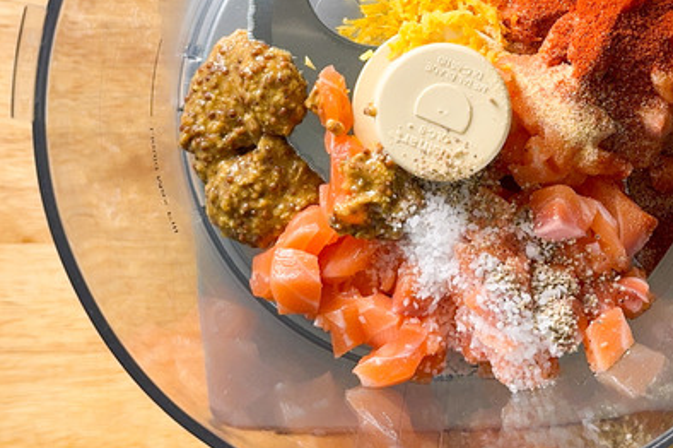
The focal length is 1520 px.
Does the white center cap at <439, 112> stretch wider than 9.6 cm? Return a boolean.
false

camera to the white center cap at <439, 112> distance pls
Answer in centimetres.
47.8 cm

